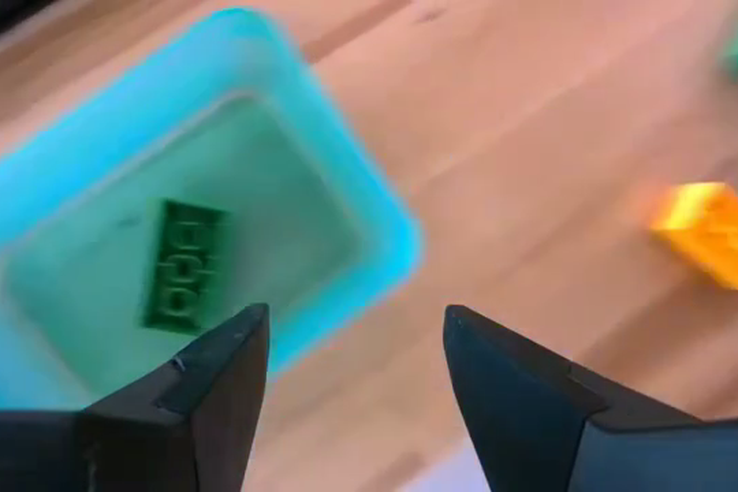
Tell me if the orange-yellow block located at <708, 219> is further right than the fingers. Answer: yes
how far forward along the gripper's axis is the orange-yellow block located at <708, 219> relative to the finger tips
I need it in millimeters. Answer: ~140 mm
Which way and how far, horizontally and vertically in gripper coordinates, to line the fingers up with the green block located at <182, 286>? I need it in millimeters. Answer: left 80 mm and down 36 mm
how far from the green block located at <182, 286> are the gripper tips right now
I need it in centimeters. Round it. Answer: ~14 cm
